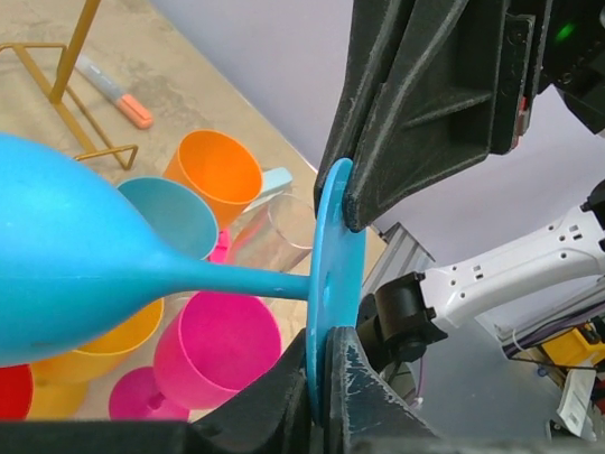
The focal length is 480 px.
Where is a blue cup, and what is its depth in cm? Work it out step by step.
Location: (171, 206)
Edges: (140, 177), (212, 249)
Span in the image = sqrt((212 - 140)**2 + (249 - 177)**2) = 102 px
Real span ~ 7.8 cm
Depth = focal length * real span / span in the image = 480 * 7.8 / 102 = 36.7 cm
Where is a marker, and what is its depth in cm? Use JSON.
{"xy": [126, 102], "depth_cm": 60.4}
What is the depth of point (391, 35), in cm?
15.1
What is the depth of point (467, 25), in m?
0.164
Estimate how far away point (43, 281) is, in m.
0.122
